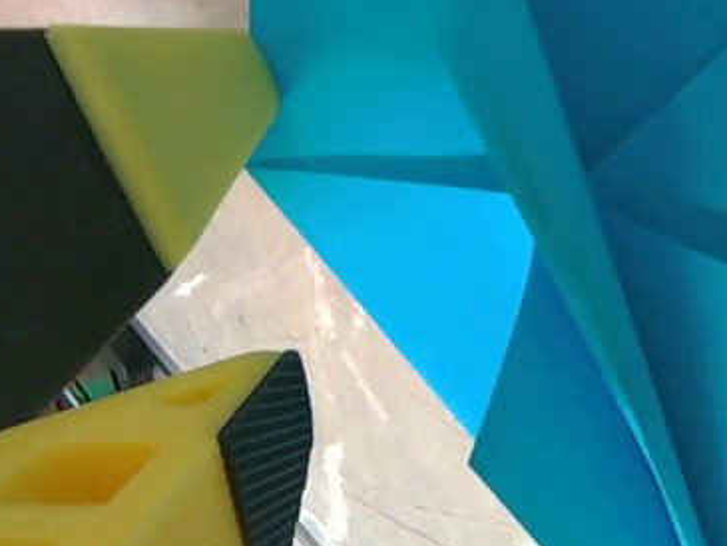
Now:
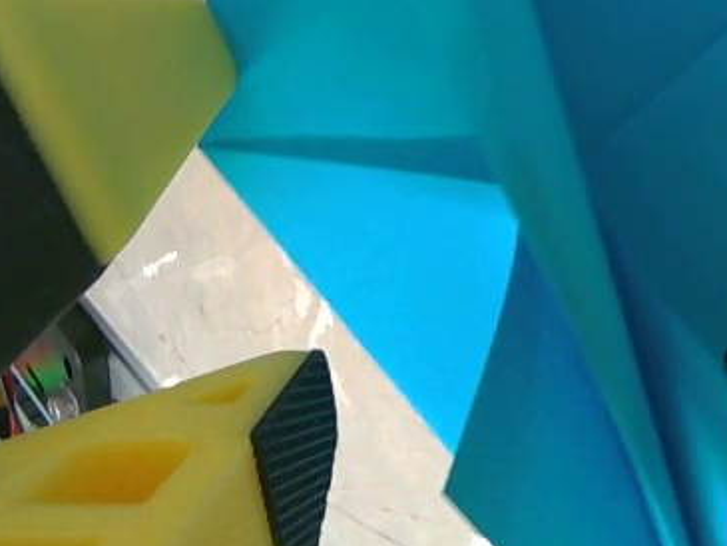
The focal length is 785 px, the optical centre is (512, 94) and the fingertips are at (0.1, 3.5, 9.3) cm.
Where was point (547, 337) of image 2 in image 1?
[561, 334]
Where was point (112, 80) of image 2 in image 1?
[167, 109]
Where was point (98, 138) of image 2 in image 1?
[157, 162]
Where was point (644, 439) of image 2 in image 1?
[652, 427]
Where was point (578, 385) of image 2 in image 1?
[591, 378]
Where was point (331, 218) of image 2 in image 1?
[364, 230]
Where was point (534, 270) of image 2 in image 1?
[548, 271]
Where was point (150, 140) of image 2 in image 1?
[206, 158]
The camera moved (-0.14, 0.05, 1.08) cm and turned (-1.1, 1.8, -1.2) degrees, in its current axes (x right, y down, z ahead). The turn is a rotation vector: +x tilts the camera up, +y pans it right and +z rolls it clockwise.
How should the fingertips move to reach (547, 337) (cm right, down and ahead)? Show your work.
In image 1: (561, 334)
Lens distortion: small
Corrected for the turn = (561, 334) rotated by (1.1, -1.8, 1.2) degrees = (531, 318)
Shift in y = 318 - 337 = -19 px
Pixels from centre = 318 - 94 = 224 px
Depth = (focal length * move down - pixels from centre * move ahead) / shift = (785 * 0.05 - 224 * 1.08) / (-19) = (39.25 - 241.92) / (-19) = -202.67 / (-19) = 10.7 cm
Right of the camera = (x - centre x) * depth / focal length = (547 - 512) * 10.7 / 785 = 0.5 cm
Down from the camera = (y - centre y) * depth / focal length = (337 - 94) * 10.7 / 785 = 3.3 cm
Offset = (right, down, depth) - fingertips = (0.5, 3.3, 10.7) - (0.1, 3.5, 9.3) = (0.4, -0.2, 1.4) cm
Would the fingertips close on that exact spot? maybe
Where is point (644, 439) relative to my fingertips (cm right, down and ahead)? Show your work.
In image 1: (652, 427)
Lens distortion: small
Corrected for the turn = (652, 427) rotated by (1.1, -1.8, 1.2) degrees = (619, 410)
Shift in y = 410 - 439 = -29 px
Pixels from centre = 410 - 94 = 316 px
Depth = (focal length * move down - pixels from centre * move ahead) / shift = (785 * 0.05 - 316 * 1.08) / (-29) = (39.25 - 341.28) / (-29) = -302.03 / (-29) = 10.4 cm
Right of the camera = (x - centre x) * depth / focal length = (644 - 512) * 10.4 / 785 = 1.7 cm
Down from the camera = (y - centre y) * depth / focal length = (439 - 94) * 10.4 / 785 = 4.6 cm
Offset = (right, down, depth) - fingertips = (1.7, 4.6, 10.4) - (0.1, 3.5, 9.3) = (1.6, 1.1, 1.1) cm
Would the fingertips close on that exact spot? maybe
